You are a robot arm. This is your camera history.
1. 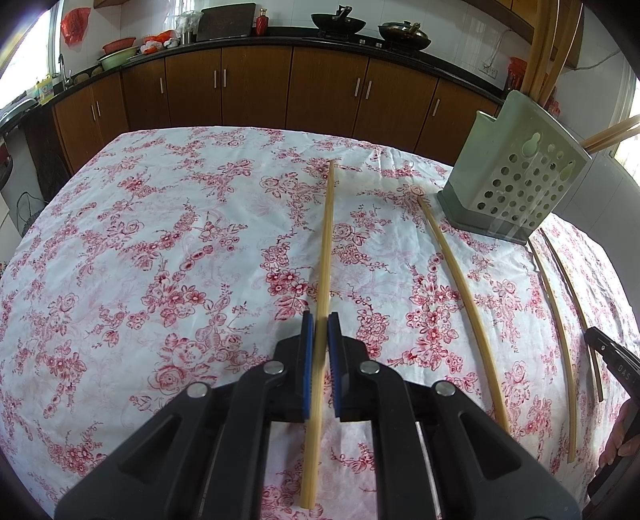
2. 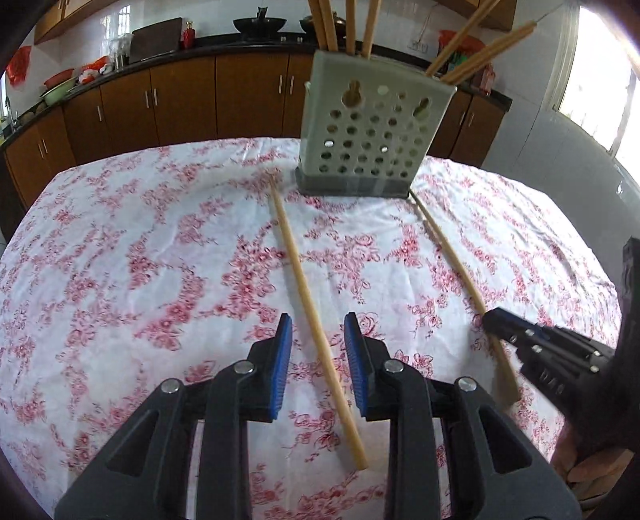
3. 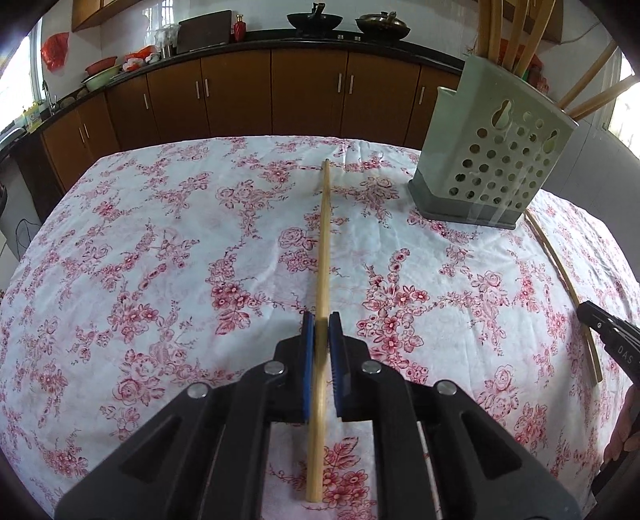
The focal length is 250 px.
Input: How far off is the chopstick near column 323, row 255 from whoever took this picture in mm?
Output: 154 mm, roughly.
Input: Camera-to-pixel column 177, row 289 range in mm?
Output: About 135 mm.
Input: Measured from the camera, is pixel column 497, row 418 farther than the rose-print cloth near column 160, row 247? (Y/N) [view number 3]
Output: N
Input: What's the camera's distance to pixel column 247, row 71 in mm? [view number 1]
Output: The depth is 943 mm.
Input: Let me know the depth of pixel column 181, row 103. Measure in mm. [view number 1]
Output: 1048 mm.
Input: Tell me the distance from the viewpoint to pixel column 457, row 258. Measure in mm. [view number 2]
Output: 212 mm.
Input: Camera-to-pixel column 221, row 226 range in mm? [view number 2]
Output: Pixel column 221, row 226 sits about 198 mm away.
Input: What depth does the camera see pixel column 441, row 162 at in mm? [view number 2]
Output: That's 368 mm.
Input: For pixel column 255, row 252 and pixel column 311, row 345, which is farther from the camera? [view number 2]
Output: That's pixel column 255, row 252.
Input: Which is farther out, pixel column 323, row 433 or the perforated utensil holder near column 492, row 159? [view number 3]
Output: The perforated utensil holder near column 492, row 159 sits farther back.
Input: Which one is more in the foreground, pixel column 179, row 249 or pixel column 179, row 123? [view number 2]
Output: Pixel column 179, row 249, it seems.
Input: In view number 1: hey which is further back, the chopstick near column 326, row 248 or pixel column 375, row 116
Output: Pixel column 375, row 116.
